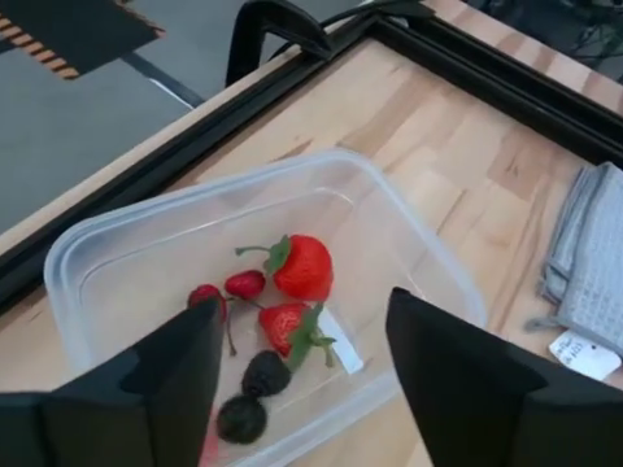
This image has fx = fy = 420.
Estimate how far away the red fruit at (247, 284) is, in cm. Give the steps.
Physical size ~ 2.4 cm
Endpoints: (225, 284), (264, 284)
Size in pixels = 264 - 225 = 39 px
Distance from the camera = focal length * physical size / size in pixels = 420 * 2.4 / 39 = 25.8 cm
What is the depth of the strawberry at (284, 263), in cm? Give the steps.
Physical size ~ 3.5 cm
Endpoints: (284, 236), (284, 292)
Size in pixels = 292 - 236 = 56 px
Distance from the camera = focal length * physical size / size in pixels = 420 * 3.5 / 56 = 26.2 cm
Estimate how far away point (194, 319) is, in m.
0.09
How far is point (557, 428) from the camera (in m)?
0.05
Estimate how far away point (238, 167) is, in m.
0.33
